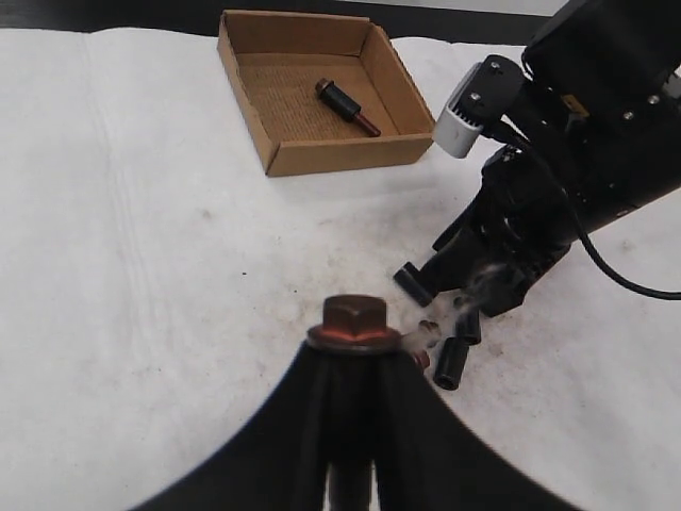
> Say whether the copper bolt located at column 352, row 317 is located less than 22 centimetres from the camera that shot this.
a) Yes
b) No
a)
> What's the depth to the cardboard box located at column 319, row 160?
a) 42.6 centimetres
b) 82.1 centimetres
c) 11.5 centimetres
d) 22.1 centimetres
a)
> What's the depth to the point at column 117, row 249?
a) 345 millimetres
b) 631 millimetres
a)
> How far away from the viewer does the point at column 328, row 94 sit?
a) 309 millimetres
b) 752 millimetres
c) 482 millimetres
c)
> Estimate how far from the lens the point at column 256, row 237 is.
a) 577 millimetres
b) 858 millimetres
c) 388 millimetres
c)
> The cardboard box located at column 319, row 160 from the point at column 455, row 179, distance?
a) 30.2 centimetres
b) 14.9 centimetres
b)
